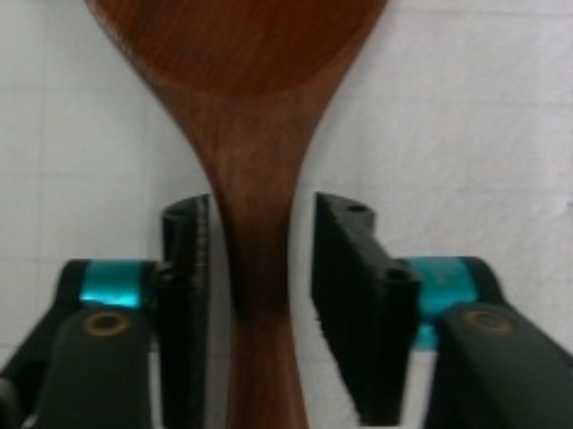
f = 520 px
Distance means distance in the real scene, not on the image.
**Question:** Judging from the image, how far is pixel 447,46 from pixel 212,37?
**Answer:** 58 mm

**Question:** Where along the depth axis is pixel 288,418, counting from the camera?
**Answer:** 91 mm

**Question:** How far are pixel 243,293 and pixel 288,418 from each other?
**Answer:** 23 mm

